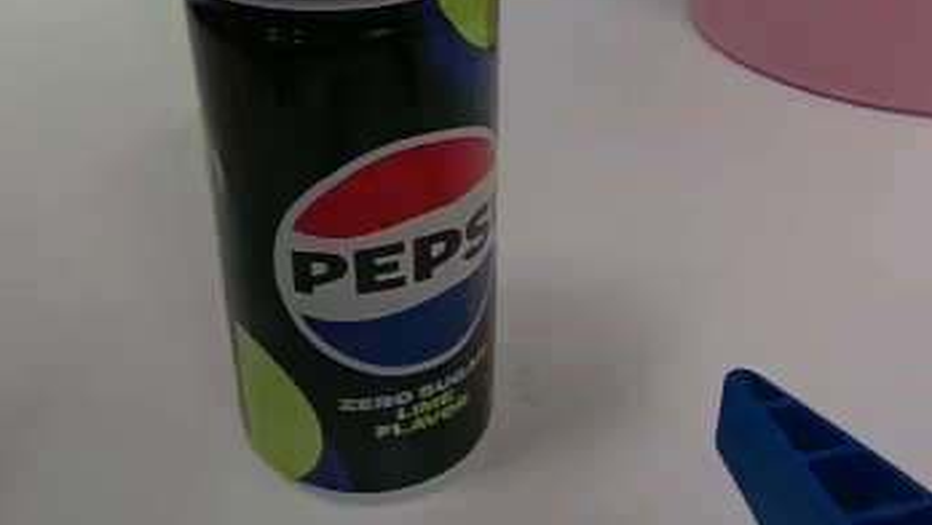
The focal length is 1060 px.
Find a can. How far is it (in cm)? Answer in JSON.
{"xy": [349, 87], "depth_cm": 15.6}
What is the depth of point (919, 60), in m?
0.302
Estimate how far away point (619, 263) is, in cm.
26.1
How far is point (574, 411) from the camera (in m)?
0.218
